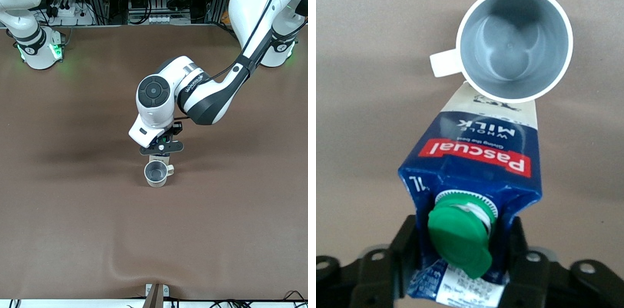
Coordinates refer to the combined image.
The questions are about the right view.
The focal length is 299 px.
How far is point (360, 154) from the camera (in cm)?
34.8
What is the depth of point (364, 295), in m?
0.086
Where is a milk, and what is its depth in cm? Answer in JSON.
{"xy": [476, 154], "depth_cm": 15.5}
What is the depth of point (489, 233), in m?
0.138
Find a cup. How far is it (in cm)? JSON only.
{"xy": [513, 43], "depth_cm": 30.1}
